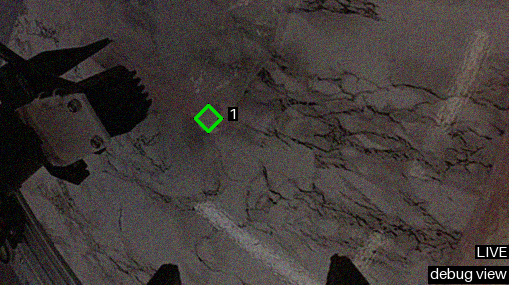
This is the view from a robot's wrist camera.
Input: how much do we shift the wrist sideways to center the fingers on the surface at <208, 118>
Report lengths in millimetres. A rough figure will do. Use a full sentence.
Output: The left/right gap between the gripper fingers and the surface at <208, 118> measures 31 millimetres left.
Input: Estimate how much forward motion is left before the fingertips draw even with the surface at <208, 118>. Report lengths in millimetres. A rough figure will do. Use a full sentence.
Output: Moving straight along its axis, the tool tip reaches the level of the surface at <208, 118> after 192 millimetres.
